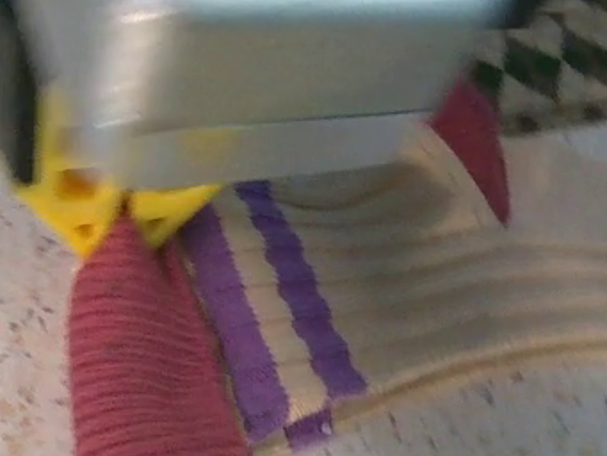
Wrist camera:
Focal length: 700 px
**what depth is the spot at pixel (61,145) at**
About 0.133 m from the camera.

**Where along the depth axis is the spot at pixel (105,357), counting from the camera?**
0.146 m or so.

**Quick one: the spot at pixel (4,146) or the spot at pixel (137,237), which is farther out from the camera?**
Farther: the spot at pixel (137,237)

**Compute the norm of the vector from the spot at pixel (191,289) to the spot at pixel (61,145).**
0.057 m

